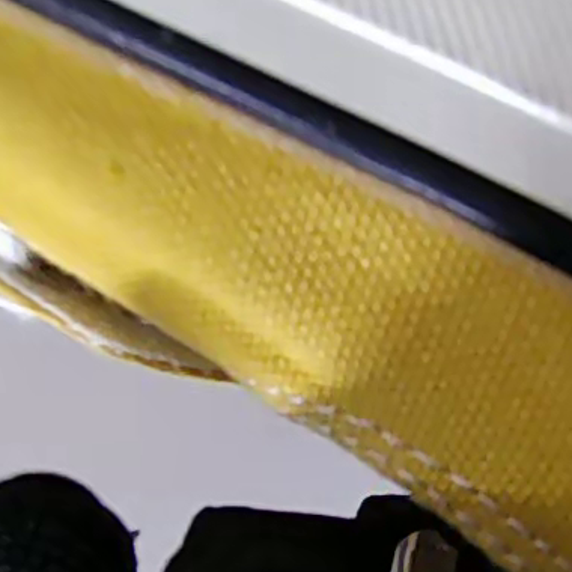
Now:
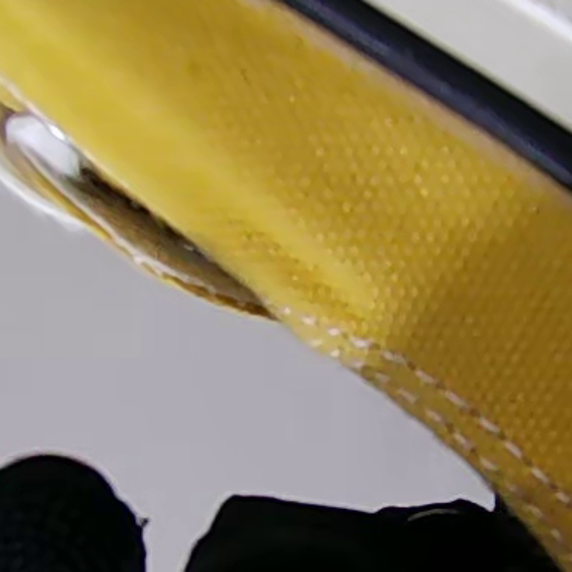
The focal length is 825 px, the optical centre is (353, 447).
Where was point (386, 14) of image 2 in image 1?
moved
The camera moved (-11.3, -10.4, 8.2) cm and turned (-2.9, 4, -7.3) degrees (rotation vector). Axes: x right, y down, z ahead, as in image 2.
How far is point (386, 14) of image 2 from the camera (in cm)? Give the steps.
In image 1: it moved, so can't triangulate
Estimated depth ~ 6.1 cm
